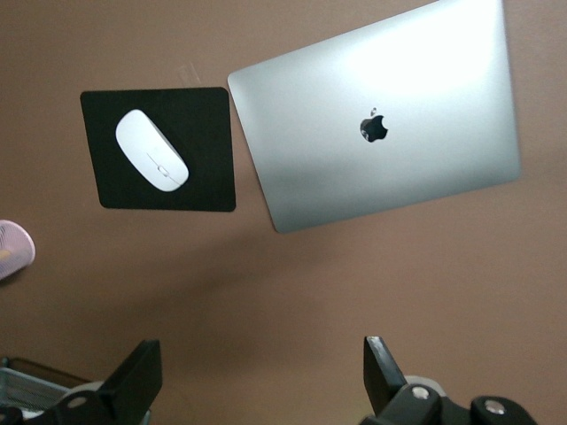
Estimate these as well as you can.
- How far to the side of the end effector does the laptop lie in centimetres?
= 12.5 to the right
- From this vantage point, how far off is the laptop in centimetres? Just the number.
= 39.8
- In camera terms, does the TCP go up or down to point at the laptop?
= up
